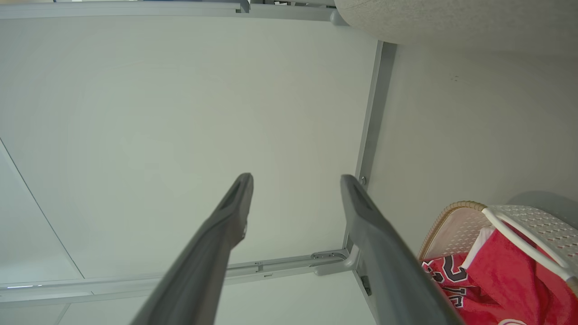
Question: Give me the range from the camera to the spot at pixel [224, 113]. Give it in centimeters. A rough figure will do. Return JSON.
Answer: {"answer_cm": 67}

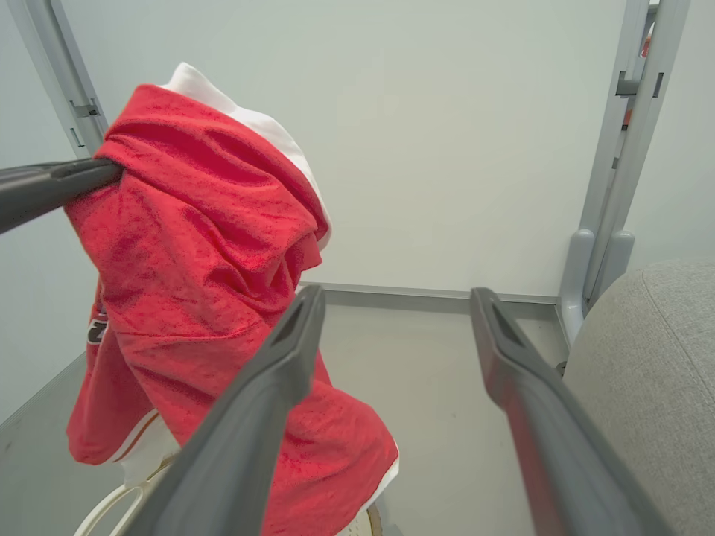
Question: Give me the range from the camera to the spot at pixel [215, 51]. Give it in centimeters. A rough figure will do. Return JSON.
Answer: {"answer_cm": 62}

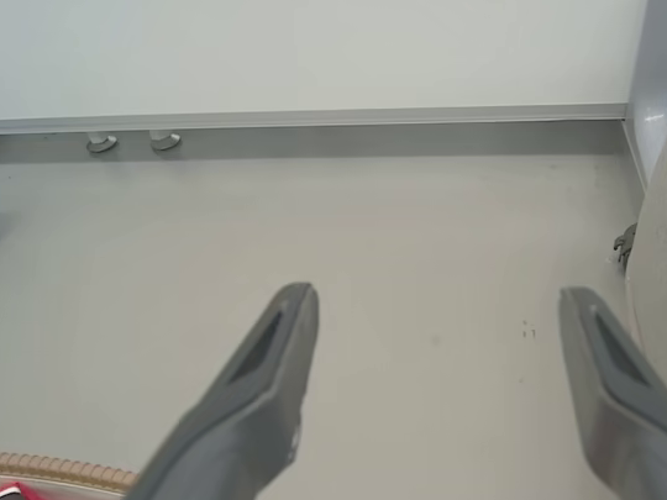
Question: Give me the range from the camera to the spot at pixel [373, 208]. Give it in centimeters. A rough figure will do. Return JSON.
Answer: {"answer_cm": 65}

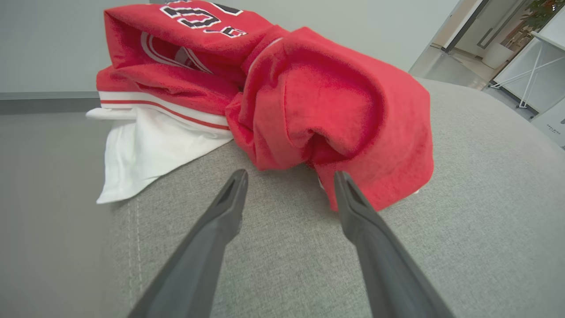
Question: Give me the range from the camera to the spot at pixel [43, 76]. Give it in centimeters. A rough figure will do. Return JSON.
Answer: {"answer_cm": 46}

